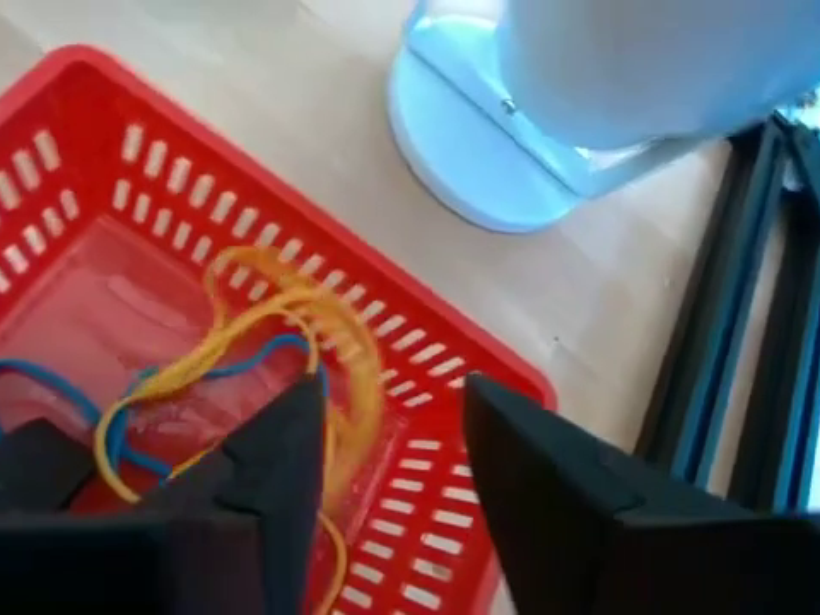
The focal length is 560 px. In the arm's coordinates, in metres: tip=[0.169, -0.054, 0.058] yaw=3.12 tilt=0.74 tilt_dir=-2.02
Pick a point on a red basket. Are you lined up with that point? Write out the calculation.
Red basket: at (29, 253)
Going straight down, the gripper lands at: (294, 429)
Gap right in the picture ≈ -0.080 m
Gap up in the picture ≈ 0.043 m
Picture right, in the arm's axes = (cos(yaw), sin(yaw)) = (cos(3.12), sin(3.12)) = (-1.000, 0.022)
Picture up, in the arm's axes = (-sin(yaw), cos(yaw)) = (-0.022, -1.000)
Move = gap right × picture right + gap up × picture up = -0.080 × (-1.000, 0.022) + 0.043 × (-0.022, -1.000) = (0.079, -0.045) m
New position = tip + move = (0.169, -0.054) + (0.079, -0.045) = (0.248, -0.099) m
Distance to move = √(0.079² + (-0.045)²) = 0.091 m
Lined up (within 0.02 m)? 0.091 ≥ 0.02, so no
